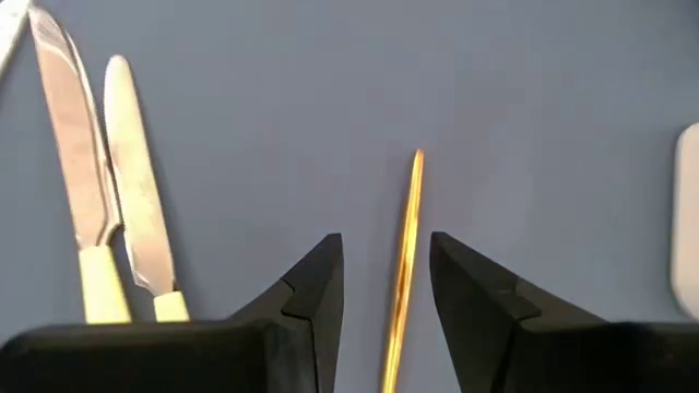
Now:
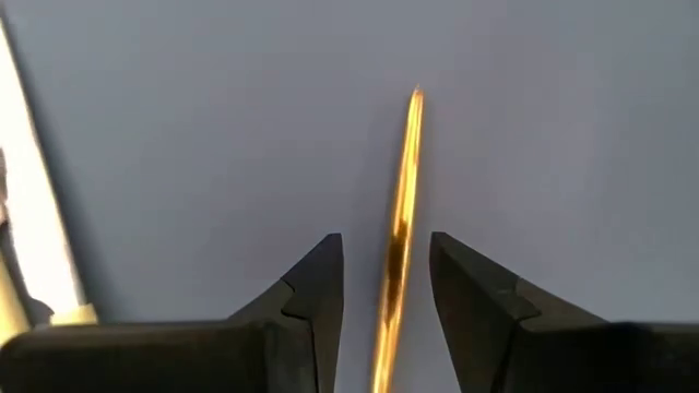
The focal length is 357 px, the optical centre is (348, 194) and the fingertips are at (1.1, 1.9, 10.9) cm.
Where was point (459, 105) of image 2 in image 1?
[446, 163]
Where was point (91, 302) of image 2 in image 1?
[180, 290]
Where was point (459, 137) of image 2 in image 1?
[446, 186]
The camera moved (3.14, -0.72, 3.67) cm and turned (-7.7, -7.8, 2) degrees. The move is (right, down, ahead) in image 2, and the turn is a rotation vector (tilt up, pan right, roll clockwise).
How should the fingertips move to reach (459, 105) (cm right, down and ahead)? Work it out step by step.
Match in image 1: (446, 163)
Lens distortion: small
Corrected for the turn = (446, 163) rotated by (7.7, 7.8, -2) degrees = (501, 106)
Parallax in x = 501 - 459 = 42 px
Pixels from centre = 501 - 348 = 153 px
Depth = (focal length × move right - pixels from centre × move ahead) / parallax = (357 × 3.14 - 153 × 3.67) / 42 = (1120.98 - 561.51) / 42 = 559.47 / 42 = 13.3 cm
Right of the camera = (x - centre x) × depth / focal length = (459 - 348) × 13.3 / 357 = 4.1 cm
Down from the camera = (y - centre y) × depth / focal length = (105 - 194) × 13.3 / 357 = -3.3 cm
Offset = (right, down, depth) - fingertips = (4.1, -3.3, 13.3) - (1.1, 1.9, 10.9) = (3.0, -5.2, 2.4) cm
If I closed now, would that point be between the fingertips? no
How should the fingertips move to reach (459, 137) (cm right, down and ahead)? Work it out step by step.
Match in image 1: (446, 186)
Lens distortion: small
Corrected for the turn = (446, 186) rotated by (7.7, 7.8, -2) degrees = (501, 131)
Parallax in x = 501 - 459 = 42 px
Pixels from centre = 501 - 348 = 153 px
Depth = (focal length × move right - pixels from centre × move ahead) / parallax = (357 × 3.14 - 153 × 3.67) / 42 = (1120.98 - 561.51) / 42 = 559.47 / 42 = 13.3 cm
Right of the camera = (x - centre x) × depth / focal length = (459 - 348) × 13.3 / 357 = 4.1 cm
Down from the camera = (y - centre y) × depth / focal length = (137 - 194) × 13.3 / 357 = -2.1 cm
Offset = (right, down, depth) - fingertips = (4.1, -2.1, 13.3) - (1.1, 1.9, 10.9) = (3.0, -4.0, 2.4) cm
If I closed now, would that point be between the fingertips? no
